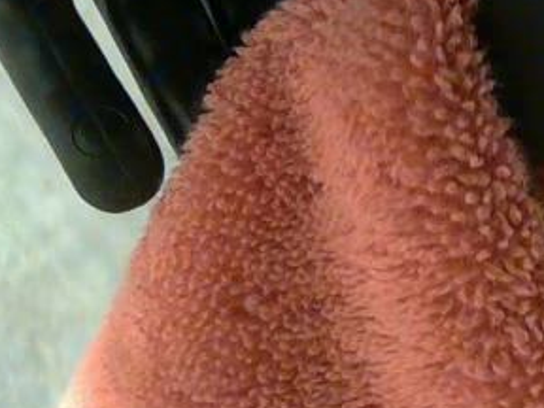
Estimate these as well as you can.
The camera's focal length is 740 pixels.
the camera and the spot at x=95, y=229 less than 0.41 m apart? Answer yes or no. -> No
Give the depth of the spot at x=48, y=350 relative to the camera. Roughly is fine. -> 0.67 m or so.
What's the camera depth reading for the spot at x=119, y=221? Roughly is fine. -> Depth: 0.70 m.
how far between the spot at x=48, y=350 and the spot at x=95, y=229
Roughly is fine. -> roughly 0.11 m
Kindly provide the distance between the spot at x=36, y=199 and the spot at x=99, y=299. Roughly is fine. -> Around 0.11 m, point to point.
